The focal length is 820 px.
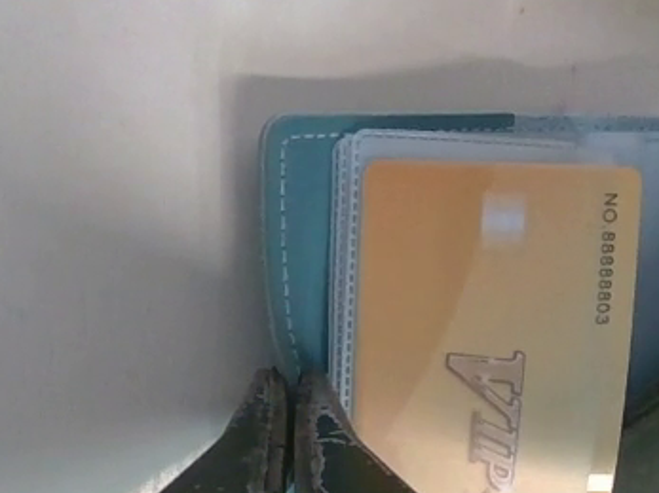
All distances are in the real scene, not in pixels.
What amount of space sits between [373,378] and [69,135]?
0.064 metres

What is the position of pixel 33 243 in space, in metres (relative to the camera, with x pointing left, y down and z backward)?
(0.044, 0.000, -0.120)

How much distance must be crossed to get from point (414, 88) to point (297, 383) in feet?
0.212

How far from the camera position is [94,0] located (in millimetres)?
121

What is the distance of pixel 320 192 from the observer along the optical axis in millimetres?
137

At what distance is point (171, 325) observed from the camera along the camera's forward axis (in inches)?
5.37

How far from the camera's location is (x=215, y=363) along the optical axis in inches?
5.64

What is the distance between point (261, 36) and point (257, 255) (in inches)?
1.48

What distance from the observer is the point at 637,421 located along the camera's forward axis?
162mm

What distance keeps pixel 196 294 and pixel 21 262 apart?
3.1 cm

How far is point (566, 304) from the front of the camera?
0.149 meters

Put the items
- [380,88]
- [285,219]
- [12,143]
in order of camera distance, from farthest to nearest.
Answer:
[380,88] > [285,219] > [12,143]

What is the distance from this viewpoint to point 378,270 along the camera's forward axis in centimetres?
13.8

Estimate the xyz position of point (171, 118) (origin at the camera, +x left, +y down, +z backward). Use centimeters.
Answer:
(2.6, -2.0, -13.2)

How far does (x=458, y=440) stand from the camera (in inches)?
5.81

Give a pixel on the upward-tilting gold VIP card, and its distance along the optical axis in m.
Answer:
(489, 346), 0.147 m

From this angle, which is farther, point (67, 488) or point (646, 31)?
point (646, 31)

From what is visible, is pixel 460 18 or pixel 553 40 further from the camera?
pixel 553 40
